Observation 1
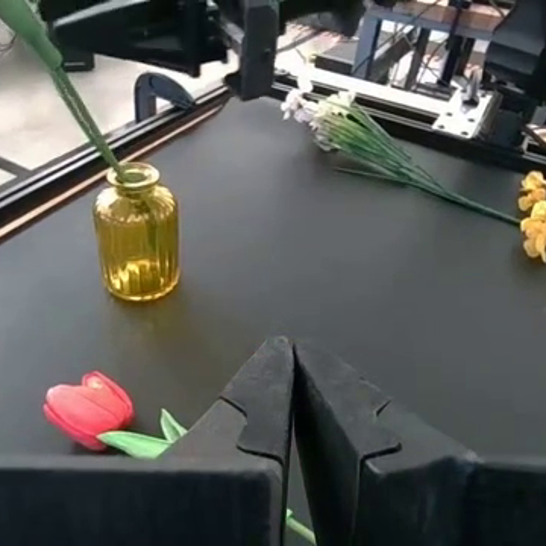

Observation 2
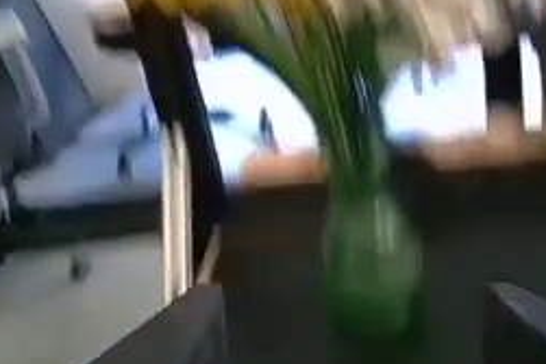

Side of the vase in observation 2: right.
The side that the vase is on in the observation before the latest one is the left.
